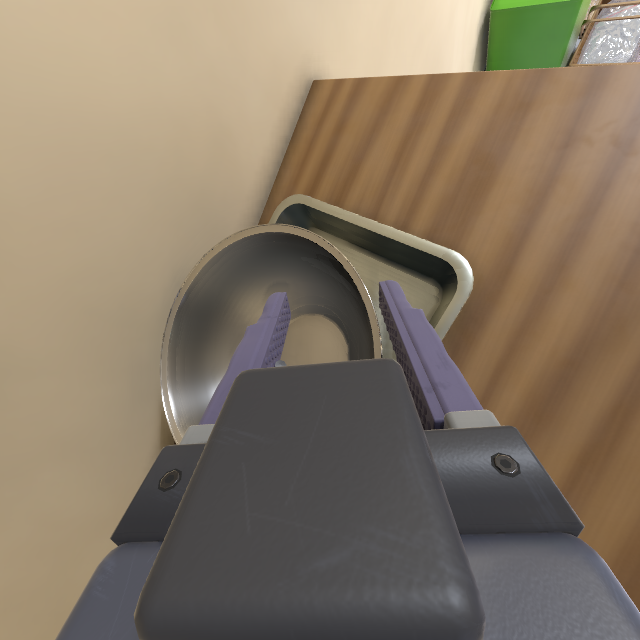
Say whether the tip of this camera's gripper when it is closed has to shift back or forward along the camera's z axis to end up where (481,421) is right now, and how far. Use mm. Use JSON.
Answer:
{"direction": "back", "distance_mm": 98}

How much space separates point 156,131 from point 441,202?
1.062 feet

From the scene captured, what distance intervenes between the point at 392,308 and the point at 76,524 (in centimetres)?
54.3

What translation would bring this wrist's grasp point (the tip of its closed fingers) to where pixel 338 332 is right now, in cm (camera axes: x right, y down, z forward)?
(1.6, 2.9, 18.7)

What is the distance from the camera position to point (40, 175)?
0.239 m

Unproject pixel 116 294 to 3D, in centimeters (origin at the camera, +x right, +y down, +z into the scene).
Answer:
(-23.7, -3.0, 32.1)

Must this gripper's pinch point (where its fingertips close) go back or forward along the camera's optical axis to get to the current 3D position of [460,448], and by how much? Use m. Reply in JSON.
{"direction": "back", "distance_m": 0.112}

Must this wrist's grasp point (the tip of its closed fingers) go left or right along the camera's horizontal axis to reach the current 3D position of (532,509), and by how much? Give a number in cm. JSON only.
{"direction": "right", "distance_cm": 2.7}

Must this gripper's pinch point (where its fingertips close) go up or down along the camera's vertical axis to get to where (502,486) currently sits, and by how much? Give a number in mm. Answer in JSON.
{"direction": "down", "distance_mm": 42}

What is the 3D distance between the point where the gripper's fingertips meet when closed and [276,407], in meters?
0.129

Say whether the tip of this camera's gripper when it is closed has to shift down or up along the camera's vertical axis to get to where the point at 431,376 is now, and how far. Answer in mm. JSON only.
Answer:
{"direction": "down", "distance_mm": 31}

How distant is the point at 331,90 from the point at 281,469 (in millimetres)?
526

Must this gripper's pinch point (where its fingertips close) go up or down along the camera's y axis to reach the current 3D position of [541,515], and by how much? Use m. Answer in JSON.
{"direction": "down", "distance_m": 0.044}

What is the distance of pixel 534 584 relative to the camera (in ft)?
0.122

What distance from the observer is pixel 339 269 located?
0.891 ft

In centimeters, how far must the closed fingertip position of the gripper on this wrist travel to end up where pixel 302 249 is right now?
13.7

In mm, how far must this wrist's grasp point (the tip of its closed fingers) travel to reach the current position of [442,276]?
176

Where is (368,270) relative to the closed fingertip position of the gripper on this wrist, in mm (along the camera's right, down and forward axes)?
(53, -50, 181)

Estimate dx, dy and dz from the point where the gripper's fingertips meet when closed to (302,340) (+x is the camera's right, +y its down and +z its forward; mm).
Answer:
(-32, 41, 210)

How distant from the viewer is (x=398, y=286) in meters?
0.151
